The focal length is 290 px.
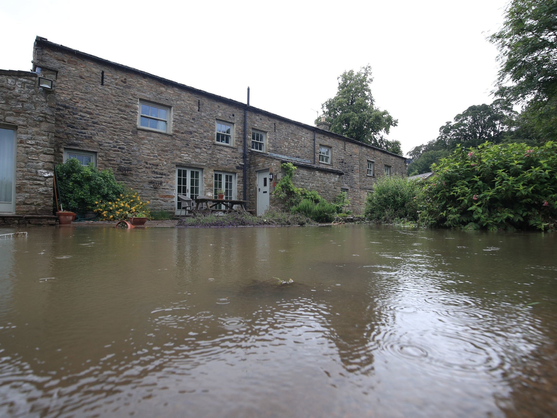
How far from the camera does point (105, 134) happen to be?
856cm

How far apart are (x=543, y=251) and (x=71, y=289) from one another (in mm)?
3116

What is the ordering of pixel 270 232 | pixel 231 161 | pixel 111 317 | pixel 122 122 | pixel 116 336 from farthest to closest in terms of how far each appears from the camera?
1. pixel 231 161
2. pixel 122 122
3. pixel 270 232
4. pixel 111 317
5. pixel 116 336

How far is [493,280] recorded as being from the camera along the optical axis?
51.4 inches

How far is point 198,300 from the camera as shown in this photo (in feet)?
3.23

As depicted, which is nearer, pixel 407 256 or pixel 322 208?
pixel 407 256

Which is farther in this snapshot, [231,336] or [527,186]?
[527,186]

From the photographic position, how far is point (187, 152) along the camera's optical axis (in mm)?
10371

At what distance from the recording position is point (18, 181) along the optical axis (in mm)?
5939

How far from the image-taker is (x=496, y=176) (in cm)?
521

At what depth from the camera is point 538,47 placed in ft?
27.6

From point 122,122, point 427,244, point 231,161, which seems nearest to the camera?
point 427,244

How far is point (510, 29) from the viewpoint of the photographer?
897 centimetres

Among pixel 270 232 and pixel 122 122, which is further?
pixel 122 122

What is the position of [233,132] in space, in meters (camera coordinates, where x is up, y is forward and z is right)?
(3.17, 11.91, -1.87)

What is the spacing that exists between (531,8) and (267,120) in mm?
9158

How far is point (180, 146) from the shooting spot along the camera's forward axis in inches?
402

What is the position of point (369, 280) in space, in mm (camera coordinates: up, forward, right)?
(-324, 1320, 412)

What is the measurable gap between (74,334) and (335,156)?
16.7 metres

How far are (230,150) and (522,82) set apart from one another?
9900 mm

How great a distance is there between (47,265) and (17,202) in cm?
601

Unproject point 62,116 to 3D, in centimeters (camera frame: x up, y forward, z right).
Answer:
(256, 786, -601)

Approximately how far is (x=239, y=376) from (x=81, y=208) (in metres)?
8.69
